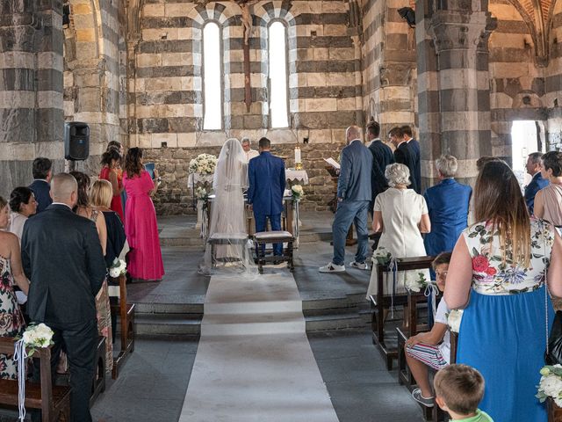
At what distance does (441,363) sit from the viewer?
4.32 m

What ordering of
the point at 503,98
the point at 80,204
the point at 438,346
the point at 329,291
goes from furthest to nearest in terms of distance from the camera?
the point at 503,98
the point at 329,291
the point at 80,204
the point at 438,346

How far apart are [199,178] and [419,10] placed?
17.2 feet

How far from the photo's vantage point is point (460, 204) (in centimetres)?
605

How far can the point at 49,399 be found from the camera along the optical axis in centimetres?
384

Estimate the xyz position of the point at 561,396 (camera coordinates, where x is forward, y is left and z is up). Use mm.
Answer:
(2945, -1246, -825)

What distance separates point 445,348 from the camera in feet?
14.1

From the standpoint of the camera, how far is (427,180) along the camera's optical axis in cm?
909

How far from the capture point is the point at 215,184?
880 centimetres

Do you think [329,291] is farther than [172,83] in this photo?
No

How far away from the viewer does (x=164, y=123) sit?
53.1ft

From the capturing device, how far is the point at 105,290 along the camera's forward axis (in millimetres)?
5402

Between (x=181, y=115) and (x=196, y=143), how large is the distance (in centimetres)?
77

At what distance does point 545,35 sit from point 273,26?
639cm

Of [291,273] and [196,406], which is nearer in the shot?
[196,406]

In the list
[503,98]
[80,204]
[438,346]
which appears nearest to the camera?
[438,346]

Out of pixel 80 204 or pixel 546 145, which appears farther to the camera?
pixel 546 145

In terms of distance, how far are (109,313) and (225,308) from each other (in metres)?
1.79

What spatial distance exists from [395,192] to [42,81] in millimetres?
5022

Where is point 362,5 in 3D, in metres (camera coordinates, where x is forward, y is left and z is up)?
(16.02, -1.96, 4.95)

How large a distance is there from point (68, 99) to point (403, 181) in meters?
10.9

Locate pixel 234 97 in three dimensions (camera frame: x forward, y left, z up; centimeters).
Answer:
(1627, 115, 279)

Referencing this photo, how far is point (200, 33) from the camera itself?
16.4 metres
